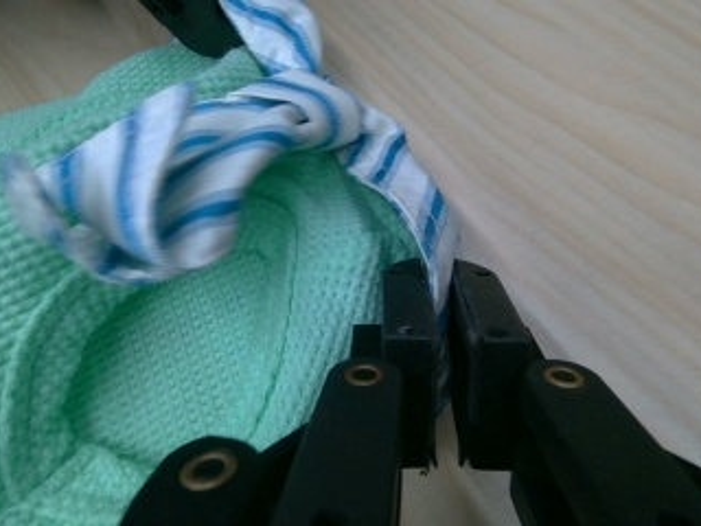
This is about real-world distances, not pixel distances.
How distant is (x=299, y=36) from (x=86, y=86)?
0.285ft

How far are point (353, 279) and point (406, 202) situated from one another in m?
0.019

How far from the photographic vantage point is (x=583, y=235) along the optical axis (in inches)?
4.80

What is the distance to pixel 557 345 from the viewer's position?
11.1 cm

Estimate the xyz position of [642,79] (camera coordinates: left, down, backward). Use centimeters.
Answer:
(-9.2, -5.8, -14.2)

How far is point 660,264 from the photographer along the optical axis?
0.381ft

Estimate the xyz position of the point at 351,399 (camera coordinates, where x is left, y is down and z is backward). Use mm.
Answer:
(0, 18, -62)

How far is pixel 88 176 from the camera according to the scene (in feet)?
0.248

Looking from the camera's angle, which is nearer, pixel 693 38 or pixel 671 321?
pixel 671 321

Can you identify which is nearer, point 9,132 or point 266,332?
point 266,332

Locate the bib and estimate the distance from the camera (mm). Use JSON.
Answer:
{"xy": [143, 362], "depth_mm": 98}

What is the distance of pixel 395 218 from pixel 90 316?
6.3 cm

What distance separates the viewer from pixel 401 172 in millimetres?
99

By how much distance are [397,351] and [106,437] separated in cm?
6.1

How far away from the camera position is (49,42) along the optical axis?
177 millimetres

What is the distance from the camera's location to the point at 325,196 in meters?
0.100

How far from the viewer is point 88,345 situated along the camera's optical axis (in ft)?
0.326

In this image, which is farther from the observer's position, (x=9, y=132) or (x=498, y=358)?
(x=9, y=132)
